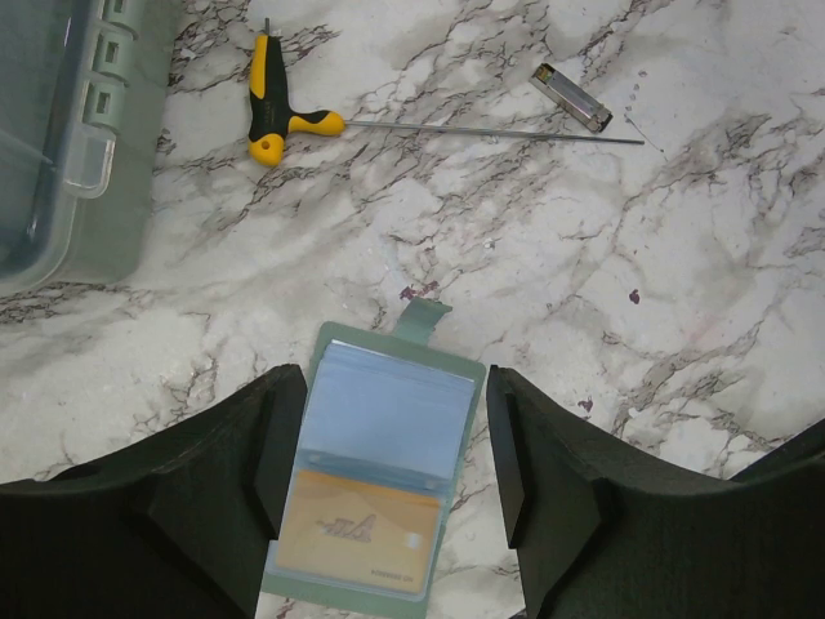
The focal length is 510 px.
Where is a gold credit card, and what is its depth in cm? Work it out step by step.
Pixel: (356, 531)
Edge pixels: (348, 580), (367, 484)
Span in the image = √((367 − 348)² + (580 − 484)²) = 98 px
Real span ≈ 5.5 cm
Depth = focal length × real span ÷ span in the image = 510 × 5.5 ÷ 98 = 28.6 cm
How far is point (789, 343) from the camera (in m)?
0.352
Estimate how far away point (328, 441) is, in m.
0.291
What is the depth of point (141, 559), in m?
0.063
